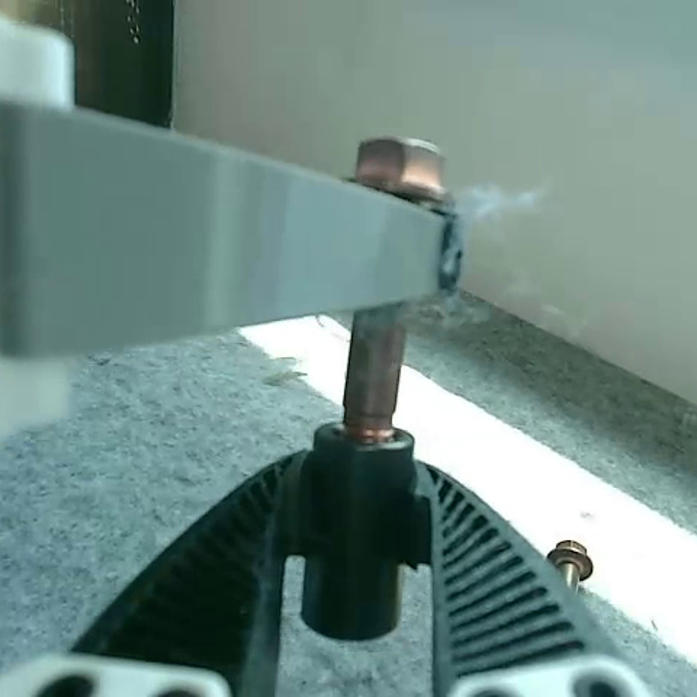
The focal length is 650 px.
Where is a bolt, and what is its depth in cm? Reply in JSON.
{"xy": [571, 559], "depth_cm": 28.9}
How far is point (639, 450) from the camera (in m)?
0.397
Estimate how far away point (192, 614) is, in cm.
8.3
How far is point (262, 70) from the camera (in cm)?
63.0
